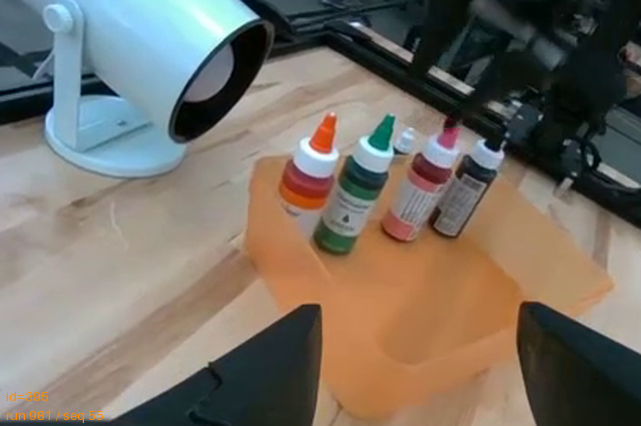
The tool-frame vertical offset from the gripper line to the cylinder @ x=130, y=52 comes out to 6 centimeters up.
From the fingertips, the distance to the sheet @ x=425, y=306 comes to 31 centimeters.
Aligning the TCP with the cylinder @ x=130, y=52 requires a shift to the left.
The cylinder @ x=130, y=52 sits 32 centimeters from the camera.
